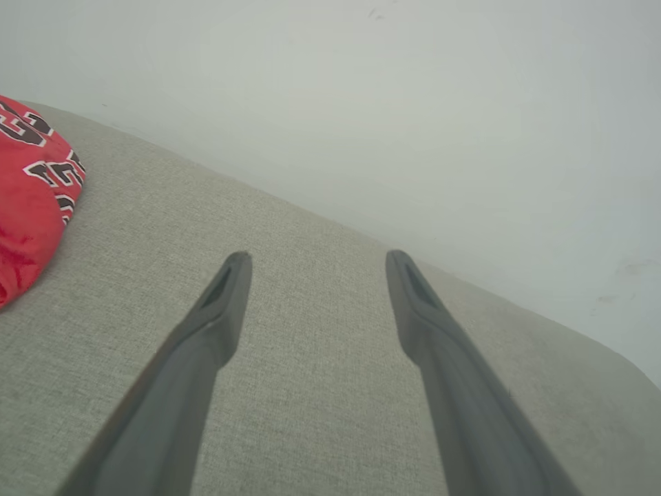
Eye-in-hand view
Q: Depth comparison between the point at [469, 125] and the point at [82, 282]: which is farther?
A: point at [469, 125]
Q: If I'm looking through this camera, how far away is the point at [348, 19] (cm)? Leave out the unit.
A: 50.2
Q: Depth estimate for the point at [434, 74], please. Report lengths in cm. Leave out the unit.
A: 53.7
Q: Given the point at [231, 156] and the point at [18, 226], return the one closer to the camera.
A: point at [18, 226]
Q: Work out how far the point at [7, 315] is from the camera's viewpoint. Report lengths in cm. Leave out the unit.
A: 19.5
